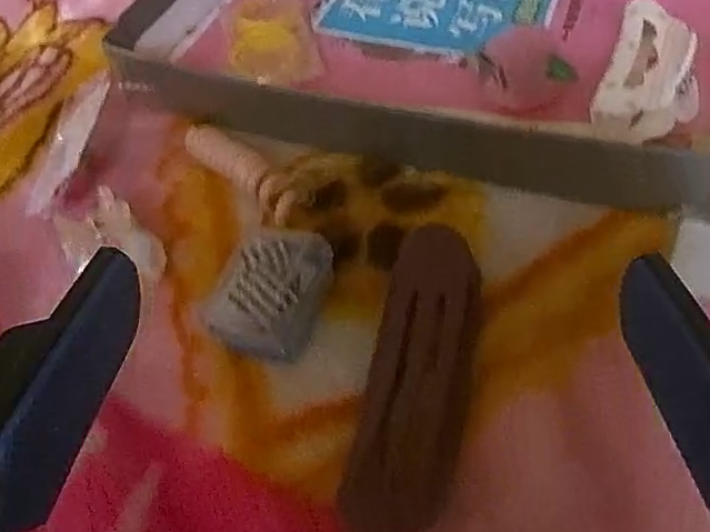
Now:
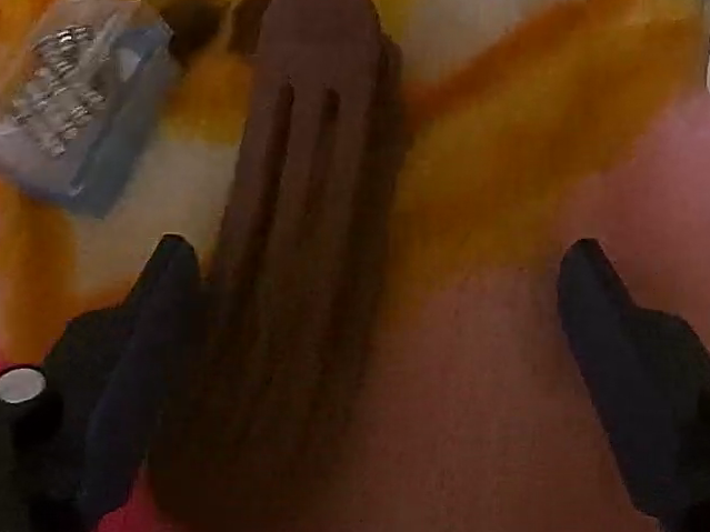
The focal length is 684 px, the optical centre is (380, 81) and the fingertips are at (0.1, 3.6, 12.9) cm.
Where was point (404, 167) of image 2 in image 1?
[480, 337]
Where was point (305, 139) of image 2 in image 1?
[425, 323]
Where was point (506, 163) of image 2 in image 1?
[541, 332]
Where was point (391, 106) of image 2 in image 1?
[475, 302]
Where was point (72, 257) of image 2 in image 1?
[270, 391]
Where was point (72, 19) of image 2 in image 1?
[259, 237]
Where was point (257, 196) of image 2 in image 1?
[397, 356]
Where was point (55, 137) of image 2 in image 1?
[266, 317]
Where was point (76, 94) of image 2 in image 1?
[278, 291]
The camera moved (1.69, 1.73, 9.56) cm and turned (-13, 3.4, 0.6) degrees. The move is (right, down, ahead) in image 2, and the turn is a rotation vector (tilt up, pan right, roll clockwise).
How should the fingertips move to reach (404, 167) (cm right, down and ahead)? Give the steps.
Match in image 1: (480, 337)
Lens distortion: too large to triangulate
Depth by eye: about 13.7 cm
Right of the camera = (x - centre x) * depth / focal length = (404 - 380) * 13.7 / 684 = 0.5 cm
Down from the camera = (y - centre y) * depth / focal length = (167 - 81) * 13.7 / 684 = 1.7 cm
Offset = (right, down, depth) - fingertips = (0.5, 1.7, 13.7) - (0.1, 3.6, 12.9) = (0.4, -1.9, 0.8) cm
Would the fingertips close on that exact spot? maybe
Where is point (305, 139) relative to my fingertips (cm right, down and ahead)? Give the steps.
Match in image 1: (425, 323)
Lens distortion: small
With the camera's turn undone = (425, 323) rotated by (13, -3.4, -0.6) degrees = (385, 158)
Shift in x = 385 - 305 = 80 px
Pixels from centre = 385 - 380 = 5 px
Depth = (focal length * move right - pixels from centre * move ahead) / shift = (684 * 1.69 - 5 * 9.56) / 80 = (1155.96 - 47.8) / 80 = 1108.16 / 80 = 13.9 cm
Right of the camera = (x - centre x) * depth / focal length = (305 - 380) * 13.9 / 684 = -1.5 cm
Down from the camera = (y - centre y) * depth / focal length = (139 - 81) * 13.9 / 684 = 1.2 cm
Offset = (right, down, depth) - fingertips = (-1.5, 1.2, 13.9) - (0.1, 3.6, 12.9) = (-1.6, -2.4, 1.0) cm
Would the fingertips close on that exact spot? no
